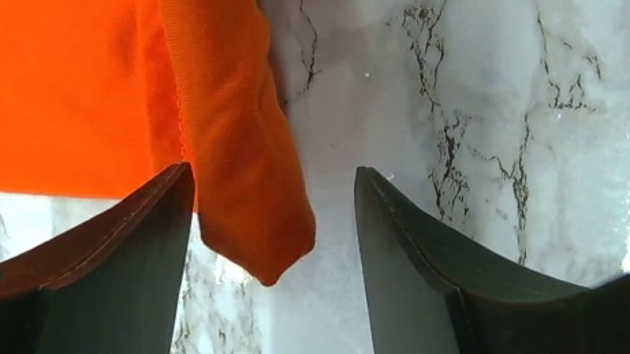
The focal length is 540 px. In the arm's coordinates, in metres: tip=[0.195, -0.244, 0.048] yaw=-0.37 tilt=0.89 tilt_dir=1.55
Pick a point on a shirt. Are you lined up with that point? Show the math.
Shirt: at (220, 119)
Spot straight below the gripper: (269, 179)
Error right in the image ≈ -0.003 m
Error up in the image ≈ 0.018 m
Image right, in the arm's axes = (cos(yaw), sin(yaw)) = (cos(-0.37), sin(-0.37)) = (0.932, -0.362)
Image up, in the arm's axes = (-sin(yaw), cos(yaw)) = (0.362, 0.932)
Move = error right * image right + error up * image up = -0.003 * (0.932, -0.362) + 0.018 * (0.362, 0.932) = (0.004, 0.018) m
Goal = tip + move = (0.195, -0.244) + (0.004, 0.018) = (0.199, -0.226) m
Distance to move = sqrt(0.004^2 + 0.018^2) = 0.018 m
Lined up (within 0.02 m)? 0.018 < 0.02, so yes
